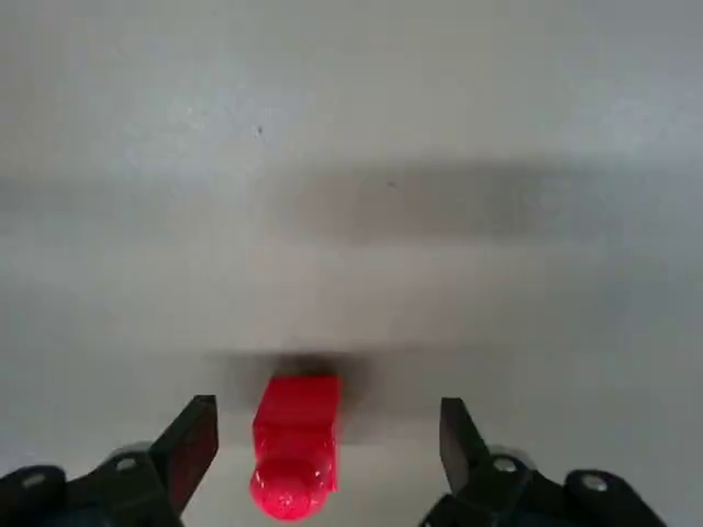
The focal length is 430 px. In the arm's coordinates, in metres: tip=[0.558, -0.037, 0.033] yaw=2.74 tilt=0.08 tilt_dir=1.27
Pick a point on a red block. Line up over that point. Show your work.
Red block: pixel (293, 478)
Where the gripper would land: (334, 376)
Offset right in the picture ≈ -0.011 m
Offset up in the picture ≈ -0.013 m
Picture right, in the arm's axes = (cos(yaw), sin(yaw)) = (cos(2.74), sin(2.74)) = (-0.920, 0.391)
Picture up, in the arm's axes = (-sin(yaw), cos(yaw)) = (-0.391, -0.920)
Move = offset right × picture right + offset up × picture up = -0.011 × (-0.920, 0.391) + (-0.013) × (-0.391, -0.920) = (0.015, 0.008) m
New position = tip + move = (0.558, -0.037) + (0.015, 0.008) = (0.573, -0.029) m
Distance to move = √(0.015² + 0.008²) = 0.017 m
Lined up before the move (within 0.02 m)? 0.017 < 0.02, so yes
